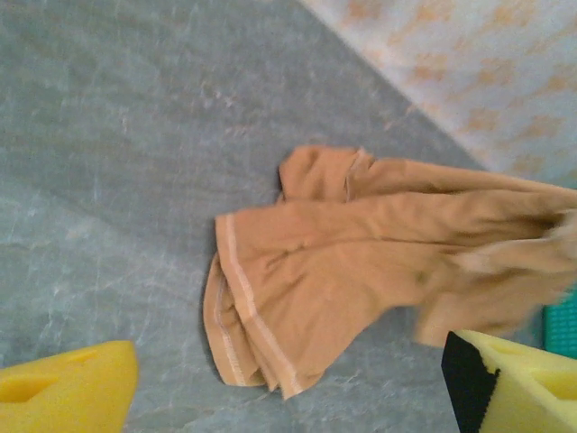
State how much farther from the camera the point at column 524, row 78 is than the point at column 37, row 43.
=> roughly 234 mm
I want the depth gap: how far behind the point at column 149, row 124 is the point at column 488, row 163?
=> roughly 339 mm
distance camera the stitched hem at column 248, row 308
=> roughly 296 mm
